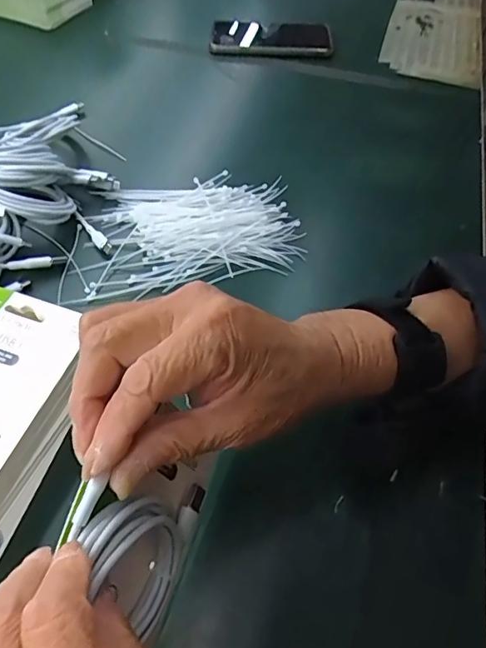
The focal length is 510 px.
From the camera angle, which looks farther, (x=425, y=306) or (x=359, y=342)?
(x=425, y=306)

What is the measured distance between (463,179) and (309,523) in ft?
1.29

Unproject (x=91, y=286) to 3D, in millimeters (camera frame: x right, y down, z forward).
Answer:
(-124, -31, 412)

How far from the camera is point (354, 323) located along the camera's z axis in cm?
29.5

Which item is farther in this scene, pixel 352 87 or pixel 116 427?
pixel 352 87

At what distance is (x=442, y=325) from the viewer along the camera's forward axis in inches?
12.07

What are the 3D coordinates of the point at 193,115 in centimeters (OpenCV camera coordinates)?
(-6.7, -28.3, 67.8)

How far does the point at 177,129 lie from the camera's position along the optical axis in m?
0.71

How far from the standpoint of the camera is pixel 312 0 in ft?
2.36

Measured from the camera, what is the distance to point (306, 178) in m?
0.62

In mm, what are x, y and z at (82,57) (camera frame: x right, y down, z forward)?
(-216, -358, 669)

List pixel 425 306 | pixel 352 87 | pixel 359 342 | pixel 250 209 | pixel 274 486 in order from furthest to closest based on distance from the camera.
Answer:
1. pixel 352 87
2. pixel 250 209
3. pixel 274 486
4. pixel 425 306
5. pixel 359 342

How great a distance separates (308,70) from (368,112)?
0.10 meters

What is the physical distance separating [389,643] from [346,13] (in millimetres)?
823

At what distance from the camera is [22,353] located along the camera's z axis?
1.080 feet

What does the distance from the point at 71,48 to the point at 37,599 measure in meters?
0.69

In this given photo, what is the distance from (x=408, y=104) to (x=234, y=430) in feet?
1.64

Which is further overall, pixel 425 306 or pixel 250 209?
pixel 250 209

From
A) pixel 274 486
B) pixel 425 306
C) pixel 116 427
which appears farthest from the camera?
pixel 274 486

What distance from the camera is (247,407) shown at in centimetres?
23.8

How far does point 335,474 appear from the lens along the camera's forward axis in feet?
1.15

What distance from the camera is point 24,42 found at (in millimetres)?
666

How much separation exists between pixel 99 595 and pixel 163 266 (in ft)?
0.89
